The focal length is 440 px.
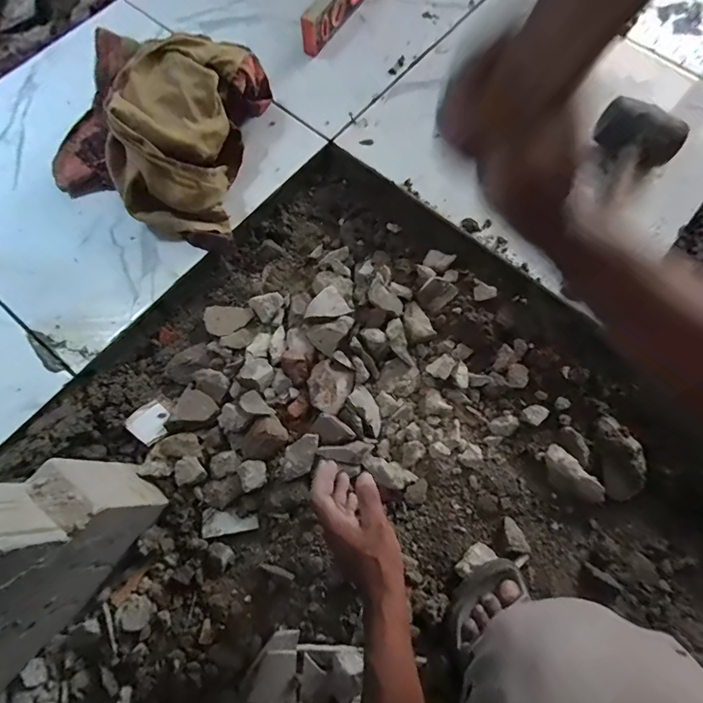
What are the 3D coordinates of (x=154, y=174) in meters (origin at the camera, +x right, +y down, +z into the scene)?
(-0.255, -0.229, 0.565)

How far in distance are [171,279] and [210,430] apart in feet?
0.717

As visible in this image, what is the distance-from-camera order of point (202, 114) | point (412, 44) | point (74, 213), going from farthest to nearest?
point (412, 44) → point (74, 213) → point (202, 114)

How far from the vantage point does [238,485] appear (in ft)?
1.882

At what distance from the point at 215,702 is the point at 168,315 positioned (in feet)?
1.602

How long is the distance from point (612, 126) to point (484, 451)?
19.86 inches

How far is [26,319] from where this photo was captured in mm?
593

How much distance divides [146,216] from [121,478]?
34.7 centimetres

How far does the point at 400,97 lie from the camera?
69.4cm

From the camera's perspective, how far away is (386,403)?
0.600 meters

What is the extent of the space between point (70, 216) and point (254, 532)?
530 mm

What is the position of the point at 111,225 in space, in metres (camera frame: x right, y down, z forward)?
(-0.351, -0.185, 0.639)

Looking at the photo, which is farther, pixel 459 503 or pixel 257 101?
pixel 257 101

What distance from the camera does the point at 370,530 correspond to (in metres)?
0.418

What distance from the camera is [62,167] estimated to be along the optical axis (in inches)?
25.05

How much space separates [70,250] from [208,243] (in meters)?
0.193

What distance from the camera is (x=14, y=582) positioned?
0.371m

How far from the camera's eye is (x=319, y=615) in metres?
0.525

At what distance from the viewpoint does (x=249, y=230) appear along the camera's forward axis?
664 mm

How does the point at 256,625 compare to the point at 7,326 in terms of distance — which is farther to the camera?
the point at 7,326

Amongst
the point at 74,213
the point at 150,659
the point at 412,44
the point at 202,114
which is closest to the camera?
the point at 150,659

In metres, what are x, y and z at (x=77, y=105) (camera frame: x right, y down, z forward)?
(-0.441, -0.396, 0.702)
